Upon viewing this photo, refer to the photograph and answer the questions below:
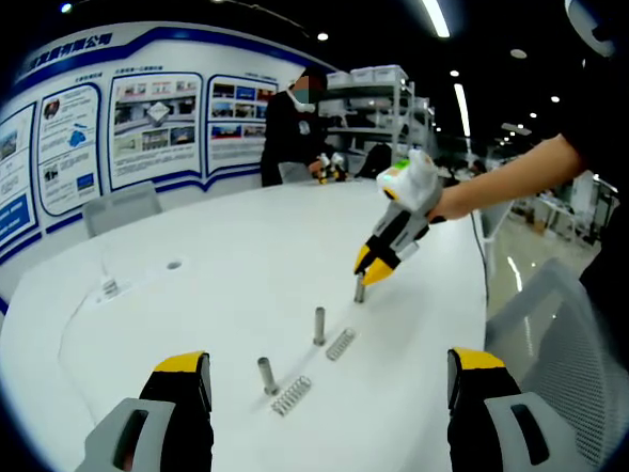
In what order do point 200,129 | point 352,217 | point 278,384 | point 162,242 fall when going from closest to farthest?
1. point 278,384
2. point 162,242
3. point 352,217
4. point 200,129

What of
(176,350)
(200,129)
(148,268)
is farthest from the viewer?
(200,129)

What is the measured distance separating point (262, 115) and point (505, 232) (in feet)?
13.800

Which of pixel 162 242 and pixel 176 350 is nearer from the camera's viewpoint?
pixel 176 350

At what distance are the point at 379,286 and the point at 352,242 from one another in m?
0.203

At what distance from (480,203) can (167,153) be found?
7.576ft

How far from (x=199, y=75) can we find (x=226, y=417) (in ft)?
8.456

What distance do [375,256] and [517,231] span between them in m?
4.575

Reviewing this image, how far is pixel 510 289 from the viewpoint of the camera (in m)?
1.498

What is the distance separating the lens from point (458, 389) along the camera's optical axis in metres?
0.060

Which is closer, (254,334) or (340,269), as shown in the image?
(254,334)

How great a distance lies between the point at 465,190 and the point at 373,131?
214.1 centimetres

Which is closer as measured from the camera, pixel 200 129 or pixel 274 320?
pixel 274 320

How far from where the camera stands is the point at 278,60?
2.261 metres

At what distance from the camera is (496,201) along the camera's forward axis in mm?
255

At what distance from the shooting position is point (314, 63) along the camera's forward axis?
2.714 metres

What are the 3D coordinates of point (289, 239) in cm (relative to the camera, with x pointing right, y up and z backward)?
(-6.5, -1.0, -60.1)

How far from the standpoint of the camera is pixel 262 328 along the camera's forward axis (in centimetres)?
30.2

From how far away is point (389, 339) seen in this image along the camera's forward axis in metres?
0.281

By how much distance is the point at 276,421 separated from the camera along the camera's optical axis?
0.561 ft

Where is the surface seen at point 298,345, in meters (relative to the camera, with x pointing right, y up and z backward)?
(-0.023, -0.145, -0.275)

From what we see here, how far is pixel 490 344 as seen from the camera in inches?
9.89

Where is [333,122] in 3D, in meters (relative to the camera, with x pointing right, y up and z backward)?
(0.209, 1.321, -2.381)
